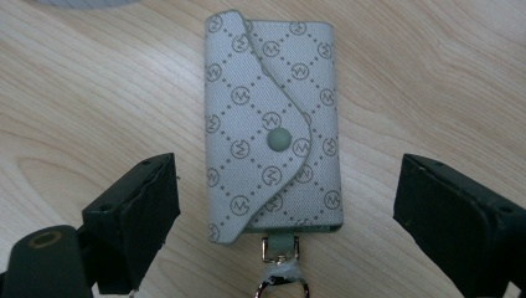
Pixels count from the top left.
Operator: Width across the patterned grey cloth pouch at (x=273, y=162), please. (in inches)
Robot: 2.4 in.
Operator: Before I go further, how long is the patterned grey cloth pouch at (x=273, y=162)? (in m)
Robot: 0.098 m.
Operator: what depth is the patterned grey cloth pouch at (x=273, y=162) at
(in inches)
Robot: 4.5 in.
